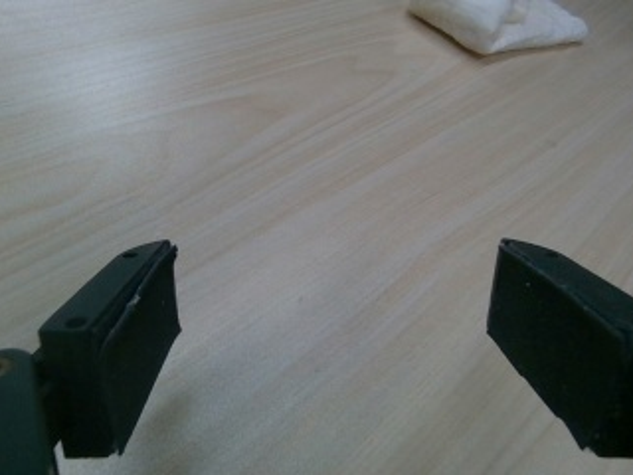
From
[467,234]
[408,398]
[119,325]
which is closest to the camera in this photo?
[119,325]

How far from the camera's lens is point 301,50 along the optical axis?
0.790 feet

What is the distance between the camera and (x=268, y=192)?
0.17 meters

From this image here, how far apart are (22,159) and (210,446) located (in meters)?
0.13

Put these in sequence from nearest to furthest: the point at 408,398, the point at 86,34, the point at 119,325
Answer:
the point at 119,325, the point at 408,398, the point at 86,34

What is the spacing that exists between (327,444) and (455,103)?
7.55 inches

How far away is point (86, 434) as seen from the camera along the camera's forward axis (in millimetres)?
64

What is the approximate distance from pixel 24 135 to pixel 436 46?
235 mm

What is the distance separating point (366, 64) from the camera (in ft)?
0.81

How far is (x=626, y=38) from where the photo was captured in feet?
1.14

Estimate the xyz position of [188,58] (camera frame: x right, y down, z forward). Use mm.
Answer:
(-65, -91, 215)

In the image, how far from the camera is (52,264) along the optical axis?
0.449 ft

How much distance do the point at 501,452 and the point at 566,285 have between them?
0.08 meters

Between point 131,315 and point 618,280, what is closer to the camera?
point 131,315

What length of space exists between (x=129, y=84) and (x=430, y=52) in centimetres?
17.9

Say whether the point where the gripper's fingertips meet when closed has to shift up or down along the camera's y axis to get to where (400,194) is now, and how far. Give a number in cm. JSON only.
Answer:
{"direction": "up", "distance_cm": 2.6}

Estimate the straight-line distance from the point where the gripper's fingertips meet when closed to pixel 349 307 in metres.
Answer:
0.04

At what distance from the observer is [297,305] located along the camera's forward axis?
149 mm

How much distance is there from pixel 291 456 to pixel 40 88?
0.18 meters

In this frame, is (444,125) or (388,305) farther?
(444,125)

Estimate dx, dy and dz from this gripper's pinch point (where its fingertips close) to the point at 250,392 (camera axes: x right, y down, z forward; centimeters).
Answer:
(-2.3, 3.9, 1.4)

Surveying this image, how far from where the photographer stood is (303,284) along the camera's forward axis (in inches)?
6.06

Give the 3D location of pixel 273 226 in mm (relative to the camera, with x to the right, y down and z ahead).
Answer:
(-17, -4, 166)

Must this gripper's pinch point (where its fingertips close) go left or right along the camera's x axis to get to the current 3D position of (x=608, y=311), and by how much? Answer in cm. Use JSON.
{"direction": "right", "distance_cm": 4.3}

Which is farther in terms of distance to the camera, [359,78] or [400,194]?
[359,78]

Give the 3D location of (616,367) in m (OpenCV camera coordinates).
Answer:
(0.045, 0.020, 0.067)

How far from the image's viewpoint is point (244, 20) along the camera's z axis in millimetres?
247
